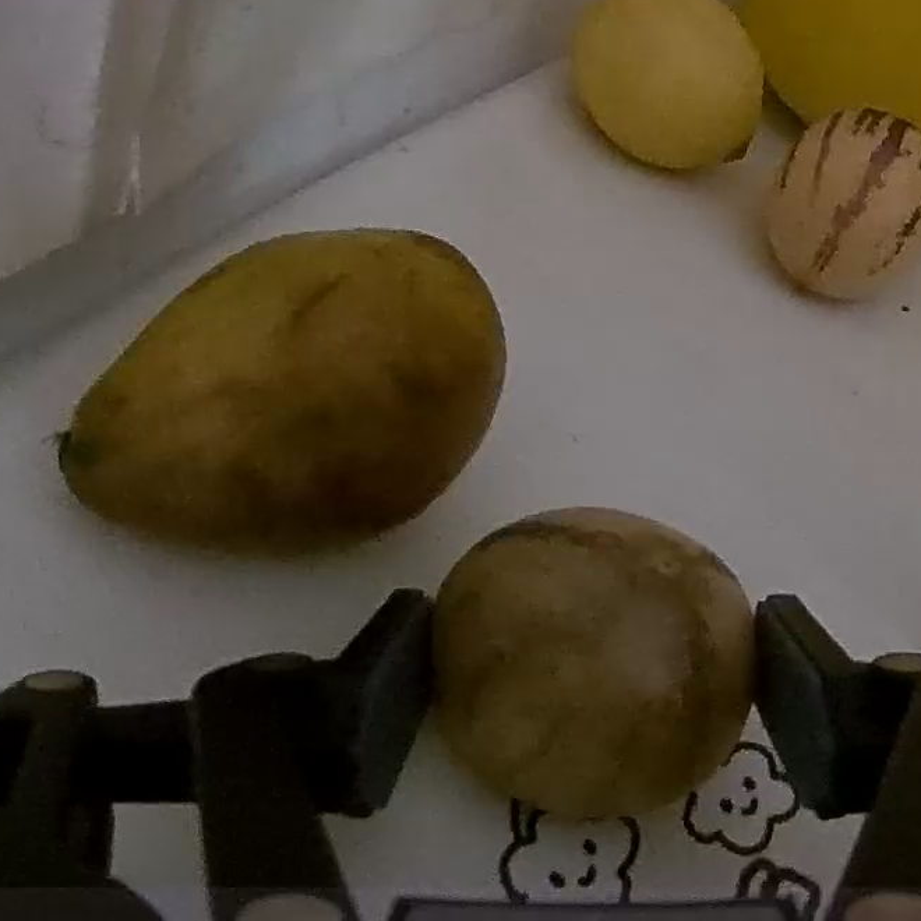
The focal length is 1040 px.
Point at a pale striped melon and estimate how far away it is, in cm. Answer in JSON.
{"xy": [856, 218], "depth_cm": 26.8}
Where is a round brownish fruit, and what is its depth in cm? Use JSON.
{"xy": [593, 680], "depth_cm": 13.8}
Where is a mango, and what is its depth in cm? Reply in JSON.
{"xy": [289, 385], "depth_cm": 14.4}
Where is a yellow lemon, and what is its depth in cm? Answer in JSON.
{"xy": [667, 71], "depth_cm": 28.6}
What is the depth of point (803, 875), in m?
0.161
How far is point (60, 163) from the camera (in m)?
0.148
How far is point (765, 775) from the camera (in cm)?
17.5
